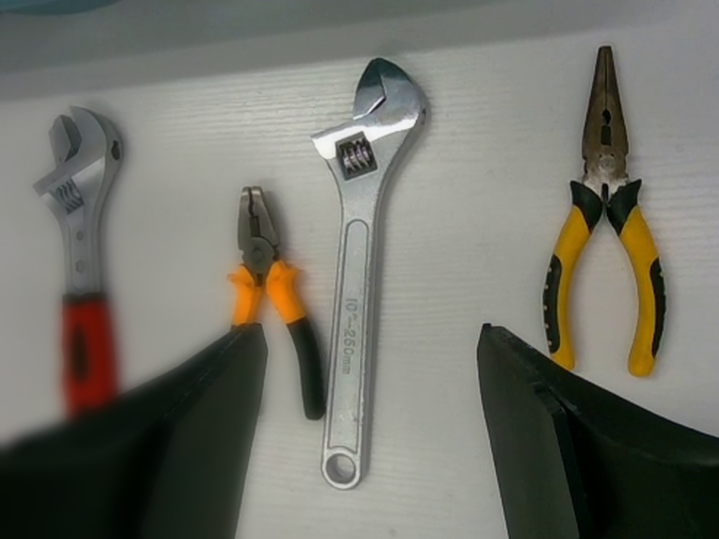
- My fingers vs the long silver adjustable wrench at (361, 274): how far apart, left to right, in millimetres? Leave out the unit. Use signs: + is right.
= -5
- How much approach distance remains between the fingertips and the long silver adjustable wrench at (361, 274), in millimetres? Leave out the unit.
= 123
